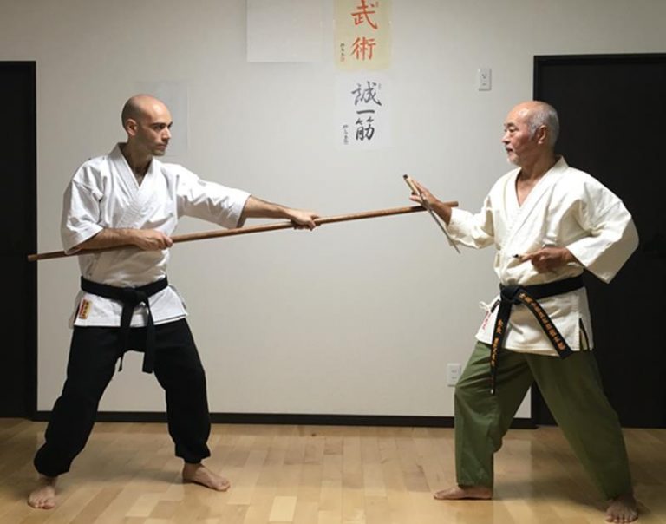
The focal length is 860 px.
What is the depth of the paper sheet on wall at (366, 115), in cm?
438.3
